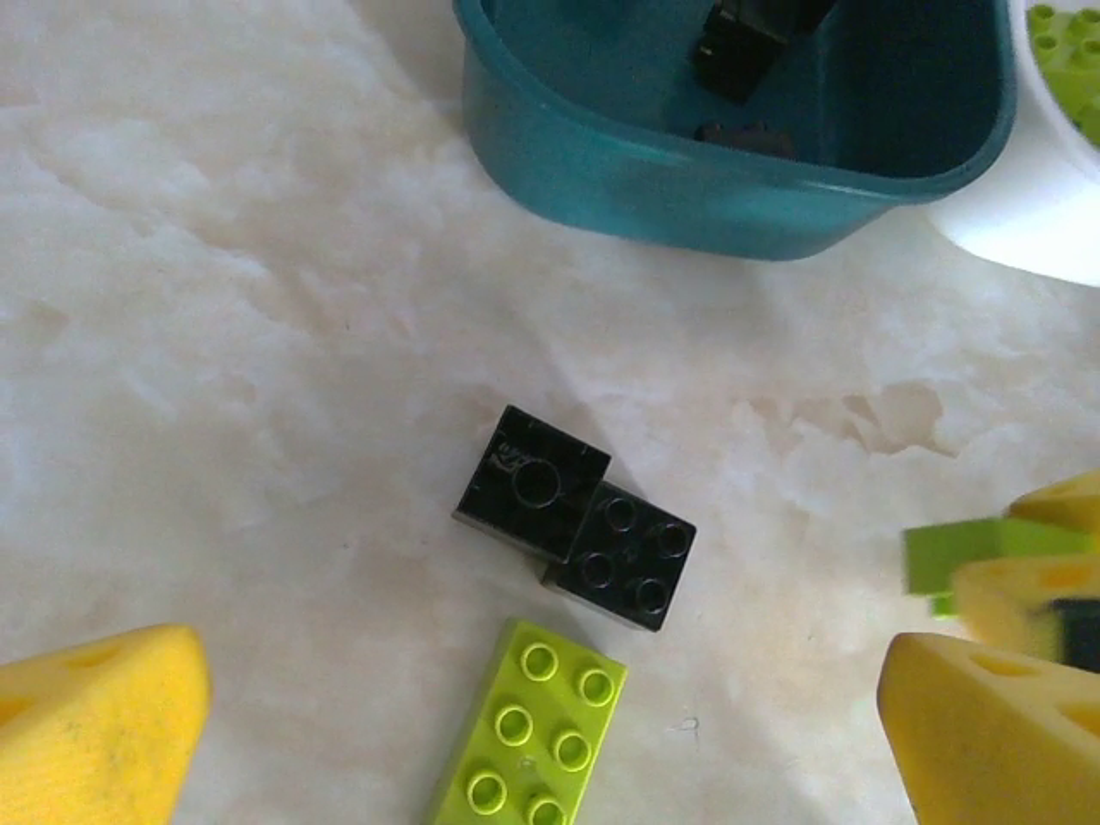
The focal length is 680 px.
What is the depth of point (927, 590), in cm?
18.6
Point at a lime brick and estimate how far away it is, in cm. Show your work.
Pixel: (533, 722)
Endpoints: (469, 720), (593, 766)
Apparent span = √((593 - 469)² + (766 - 720)²) = 132 px
Real span ≈ 3.2 cm
Depth = focal length × real span / apparent span = 680 × 3.2 / 132 = 16.5 cm
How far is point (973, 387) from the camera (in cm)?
24.6
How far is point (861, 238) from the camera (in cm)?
25.1
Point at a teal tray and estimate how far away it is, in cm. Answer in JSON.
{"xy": [686, 183], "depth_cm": 17.7}
